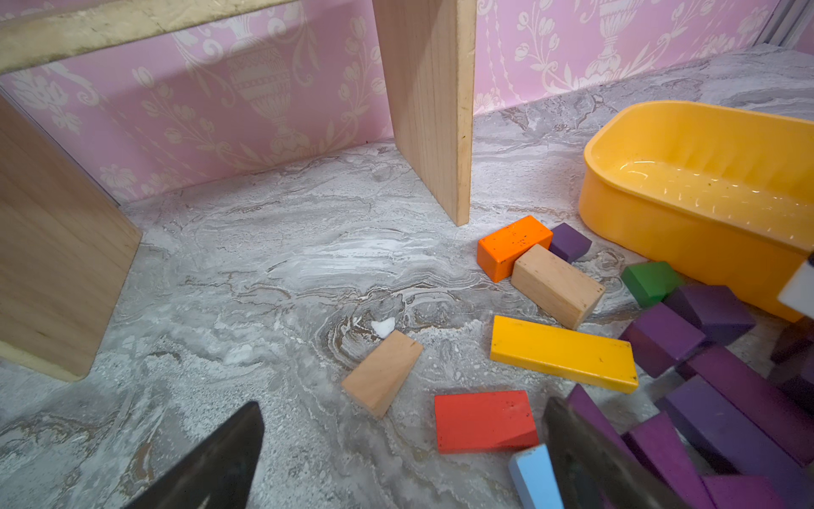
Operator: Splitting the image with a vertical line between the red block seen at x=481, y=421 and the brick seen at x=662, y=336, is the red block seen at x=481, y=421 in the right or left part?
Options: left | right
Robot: left
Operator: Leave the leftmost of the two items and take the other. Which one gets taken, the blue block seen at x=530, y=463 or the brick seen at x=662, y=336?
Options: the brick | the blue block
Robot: the brick
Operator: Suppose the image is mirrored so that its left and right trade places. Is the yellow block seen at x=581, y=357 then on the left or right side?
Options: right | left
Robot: left
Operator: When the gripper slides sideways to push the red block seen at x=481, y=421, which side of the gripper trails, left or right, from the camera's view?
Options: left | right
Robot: left
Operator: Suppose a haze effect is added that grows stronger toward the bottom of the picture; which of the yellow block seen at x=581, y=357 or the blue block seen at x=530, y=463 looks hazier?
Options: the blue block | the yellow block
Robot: the blue block
